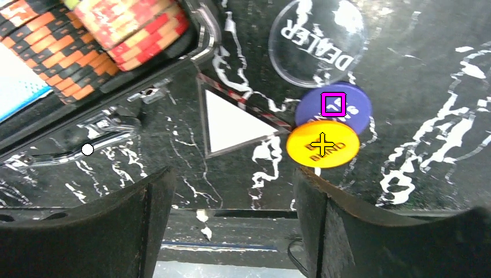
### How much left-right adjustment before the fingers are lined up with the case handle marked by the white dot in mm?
124 to the left

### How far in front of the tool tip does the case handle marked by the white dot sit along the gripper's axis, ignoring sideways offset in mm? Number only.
48

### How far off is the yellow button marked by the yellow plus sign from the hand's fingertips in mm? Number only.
68

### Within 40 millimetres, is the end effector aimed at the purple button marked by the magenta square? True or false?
False.

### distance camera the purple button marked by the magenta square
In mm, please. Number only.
158

